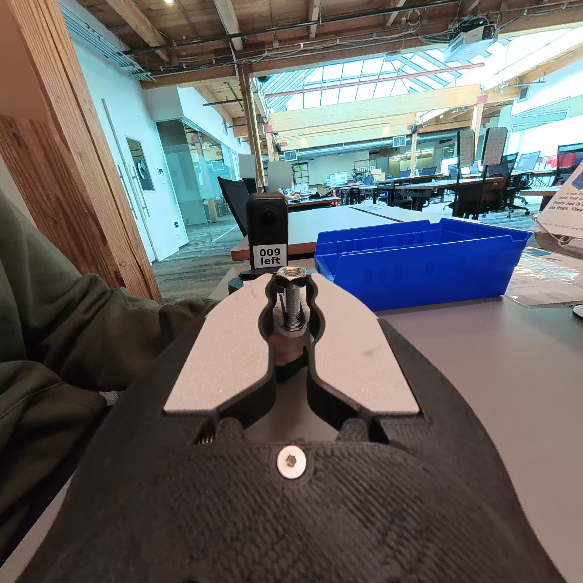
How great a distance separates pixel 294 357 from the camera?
0.840ft

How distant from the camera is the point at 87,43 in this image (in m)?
3.19

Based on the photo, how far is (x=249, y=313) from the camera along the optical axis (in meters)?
0.10

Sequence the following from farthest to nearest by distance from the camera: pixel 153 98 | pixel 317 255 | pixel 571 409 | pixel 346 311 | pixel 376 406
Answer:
pixel 153 98
pixel 317 255
pixel 571 409
pixel 346 311
pixel 376 406

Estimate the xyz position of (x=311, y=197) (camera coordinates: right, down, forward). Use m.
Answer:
(0.284, -1.325, 3.437)

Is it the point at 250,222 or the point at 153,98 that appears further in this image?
the point at 153,98

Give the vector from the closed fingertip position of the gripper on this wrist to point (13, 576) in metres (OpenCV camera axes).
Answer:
(-0.168, 0.180, 0.003)

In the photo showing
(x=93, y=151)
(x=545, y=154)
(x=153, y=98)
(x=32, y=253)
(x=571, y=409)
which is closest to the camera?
(x=571, y=409)

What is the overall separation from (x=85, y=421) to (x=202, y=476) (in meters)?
0.33

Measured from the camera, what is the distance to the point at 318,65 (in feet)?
13.92

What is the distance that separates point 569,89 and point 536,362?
7.65 meters

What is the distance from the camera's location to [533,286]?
1.354 feet

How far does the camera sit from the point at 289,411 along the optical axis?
23.7cm

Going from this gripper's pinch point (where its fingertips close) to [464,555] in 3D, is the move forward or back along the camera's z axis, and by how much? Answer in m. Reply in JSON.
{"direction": "back", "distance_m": 0.106}

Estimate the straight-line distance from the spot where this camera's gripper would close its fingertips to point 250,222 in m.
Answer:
0.14

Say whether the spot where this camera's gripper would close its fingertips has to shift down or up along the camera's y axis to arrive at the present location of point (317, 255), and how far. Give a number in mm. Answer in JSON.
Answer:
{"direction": "up", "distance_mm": 74}

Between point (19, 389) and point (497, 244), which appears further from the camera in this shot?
point (497, 244)

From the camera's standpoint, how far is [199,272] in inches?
135.05

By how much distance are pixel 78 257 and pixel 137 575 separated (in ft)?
2.99

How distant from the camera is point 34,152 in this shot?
60.4 cm

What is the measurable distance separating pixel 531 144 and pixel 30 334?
25.015 ft

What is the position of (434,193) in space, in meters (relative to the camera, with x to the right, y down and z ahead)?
(1.855, -1.274, 3.183)

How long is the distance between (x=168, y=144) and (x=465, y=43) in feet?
17.30

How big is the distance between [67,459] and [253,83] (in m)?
6.07

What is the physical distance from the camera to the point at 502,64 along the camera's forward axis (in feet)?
16.14

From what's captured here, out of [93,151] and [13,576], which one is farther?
[93,151]

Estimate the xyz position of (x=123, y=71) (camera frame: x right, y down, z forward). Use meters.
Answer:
(-2.654, -3.463, 3.856)
